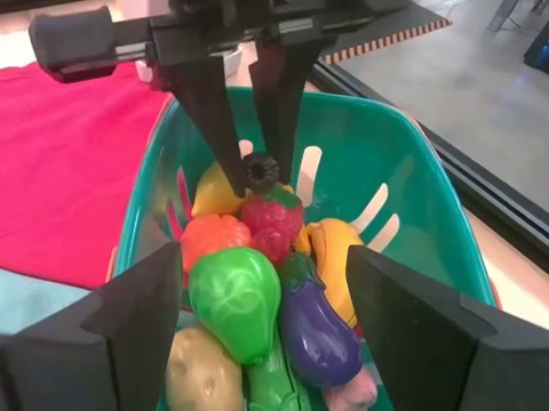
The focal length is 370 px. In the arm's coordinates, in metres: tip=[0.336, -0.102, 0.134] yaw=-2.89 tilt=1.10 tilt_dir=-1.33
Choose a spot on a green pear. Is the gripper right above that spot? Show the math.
Green pear: at (233, 290)
Spot straight below the gripper: (244, 388)
Gap right in the picture: about -0.008 m
Gap up in the picture: about 0.034 m
Picture right, in the arm's axes = (cos(yaw), sin(yaw)) = (cos(-2.89), sin(-2.89)) = (-0.969, -0.249)
Picture up, in the arm's axes = (-sin(yaw), cos(yaw)) = (0.249, -0.969)
Move = gap right * picture right + gap up * picture up = -0.008 * (-0.969, -0.249) + 0.034 * (0.249, -0.969) = (0.016, -0.031) m
Target = tip + move = (0.336, -0.102) + (0.016, -0.031) = (0.352, -0.133) m
Distance to move = sqrt(0.016^2 + (-0.031)^2) = 0.035 m
Lined up (within 0.02 m)? 0.035 >= 0.02, so no
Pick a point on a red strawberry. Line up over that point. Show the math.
Red strawberry: at (270, 224)
Spot straight below the gripper: (244, 388)
Gap right in the picture: about 0.017 m
Gap up in the picture: about 0.096 m
Picture right, in the arm's axes = (cos(yaw), sin(yaw)) = (cos(-2.89), sin(-2.89)) = (-0.969, -0.249)
Picture up, in the arm's axes = (-sin(yaw), cos(yaw)) = (0.249, -0.969)
Move = gap right * picture right + gap up * picture up = 0.017 * (-0.969, -0.249) + 0.096 * (0.249, -0.969) = (0.007, -0.097) m
Target = tip + move = (0.336, -0.102) + (0.007, -0.097) = (0.343, -0.199) m
Distance to move = sqrt(0.007^2 + (-0.097)^2) = 0.097 m
Lined up before moving (within 0.02 m)? 0.097 >= 0.02, so no
